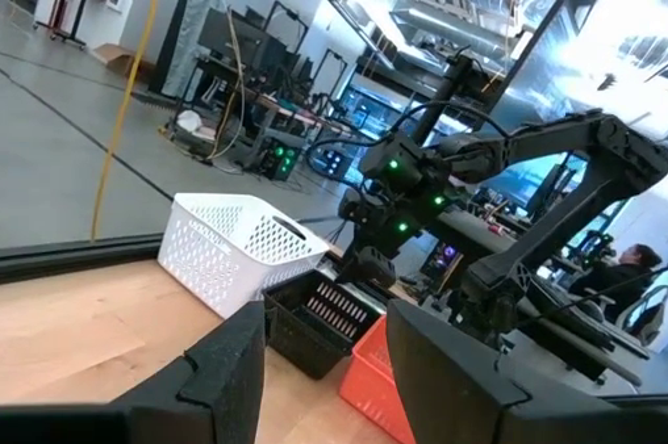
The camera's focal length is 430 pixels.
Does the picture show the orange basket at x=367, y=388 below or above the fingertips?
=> In the picture, the orange basket at x=367, y=388 is below the fingertips.
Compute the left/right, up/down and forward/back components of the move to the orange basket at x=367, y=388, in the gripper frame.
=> It's 7 centimetres to the right, 22 centimetres down and 25 centimetres forward in the gripper's frame.
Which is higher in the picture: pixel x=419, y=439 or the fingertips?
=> The fingertips are higher in the picture.
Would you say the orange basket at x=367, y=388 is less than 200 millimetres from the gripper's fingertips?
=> no
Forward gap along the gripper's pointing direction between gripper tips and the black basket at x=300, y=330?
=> The black basket at x=300, y=330: 28 centimetres.
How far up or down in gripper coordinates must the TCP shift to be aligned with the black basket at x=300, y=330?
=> The TCP, moving up or down in the tool frame to center on the black basket at x=300, y=330, needs to go 18 centimetres down.
